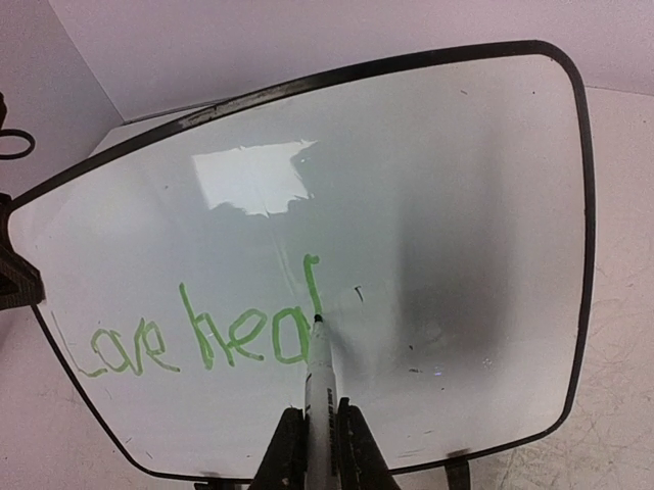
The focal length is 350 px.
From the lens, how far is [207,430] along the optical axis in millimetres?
176

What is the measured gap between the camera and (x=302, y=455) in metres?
0.074

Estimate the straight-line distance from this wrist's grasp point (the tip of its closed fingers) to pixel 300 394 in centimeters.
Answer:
6.9

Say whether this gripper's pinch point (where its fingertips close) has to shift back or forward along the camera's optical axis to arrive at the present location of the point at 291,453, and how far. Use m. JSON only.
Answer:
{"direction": "back", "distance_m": 0.024}

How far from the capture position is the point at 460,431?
160 millimetres

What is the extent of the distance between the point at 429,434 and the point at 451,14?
49.9 centimetres

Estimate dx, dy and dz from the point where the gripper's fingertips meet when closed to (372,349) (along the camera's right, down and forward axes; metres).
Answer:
(0.021, -0.007, 0.053)

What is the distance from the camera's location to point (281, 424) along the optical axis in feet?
0.268

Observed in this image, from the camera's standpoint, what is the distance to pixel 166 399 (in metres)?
0.171

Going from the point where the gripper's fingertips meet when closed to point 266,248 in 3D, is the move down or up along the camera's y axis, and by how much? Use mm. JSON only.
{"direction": "up", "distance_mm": 51}

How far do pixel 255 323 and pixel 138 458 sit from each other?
0.164m

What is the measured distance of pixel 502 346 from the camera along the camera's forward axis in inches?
5.54

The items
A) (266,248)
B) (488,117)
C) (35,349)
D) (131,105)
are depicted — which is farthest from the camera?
(131,105)

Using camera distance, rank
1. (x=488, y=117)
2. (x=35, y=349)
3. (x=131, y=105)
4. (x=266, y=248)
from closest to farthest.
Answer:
(x=488, y=117)
(x=266, y=248)
(x=35, y=349)
(x=131, y=105)

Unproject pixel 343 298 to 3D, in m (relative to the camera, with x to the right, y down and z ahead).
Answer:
(0.010, 0.020, 0.140)

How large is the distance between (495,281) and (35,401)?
47.9cm

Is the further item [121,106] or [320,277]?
[121,106]

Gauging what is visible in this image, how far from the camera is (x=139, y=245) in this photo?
0.140 m

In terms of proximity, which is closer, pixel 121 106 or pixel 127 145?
pixel 127 145

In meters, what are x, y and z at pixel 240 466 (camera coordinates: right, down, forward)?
(-0.048, 0.135, 0.185)

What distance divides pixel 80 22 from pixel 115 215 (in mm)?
729

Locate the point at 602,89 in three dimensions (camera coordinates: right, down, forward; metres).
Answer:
(0.407, -0.228, 0.359)

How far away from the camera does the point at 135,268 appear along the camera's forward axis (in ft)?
0.474

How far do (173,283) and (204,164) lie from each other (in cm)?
5.5

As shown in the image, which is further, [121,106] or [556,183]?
[121,106]

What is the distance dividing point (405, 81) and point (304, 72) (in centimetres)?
50.4

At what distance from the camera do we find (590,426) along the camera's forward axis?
0.171m
